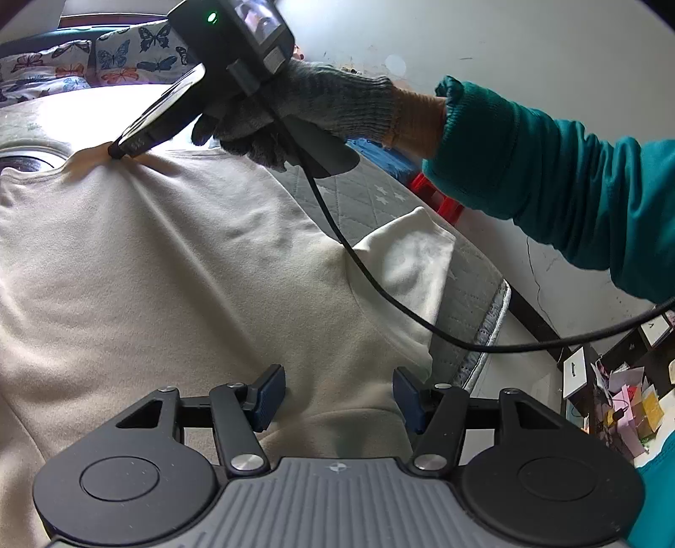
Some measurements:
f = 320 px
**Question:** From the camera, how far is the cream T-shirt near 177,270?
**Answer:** The camera sees the cream T-shirt near 177,270 at a depth of 18.2 cm.

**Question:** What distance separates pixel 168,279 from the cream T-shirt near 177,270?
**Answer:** The Euclidean distance from pixel 168,279 to the cream T-shirt near 177,270 measures 1.0 cm.

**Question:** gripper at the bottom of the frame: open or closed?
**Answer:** The gripper is open.

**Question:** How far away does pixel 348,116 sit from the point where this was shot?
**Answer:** From the lens, pixel 348,116 is about 19.2 cm away.

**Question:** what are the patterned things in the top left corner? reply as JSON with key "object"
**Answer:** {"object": "cushions"}

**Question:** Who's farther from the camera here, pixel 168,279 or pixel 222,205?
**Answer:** Measured from the camera, the farther of pixel 168,279 and pixel 222,205 is pixel 222,205.

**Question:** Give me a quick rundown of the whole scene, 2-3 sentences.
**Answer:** A cream garment is spread out over a grey quilted surface in front of the gripper. An arm in a teal sleeve and grey glove reaches in from the right, holding a black device with a cable over the top of the garment. Butterfly-patterned cushions are in the background, and there's some clutter at the lower right.

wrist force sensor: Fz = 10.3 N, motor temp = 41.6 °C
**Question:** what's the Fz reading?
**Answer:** Fz is 10.3 N.

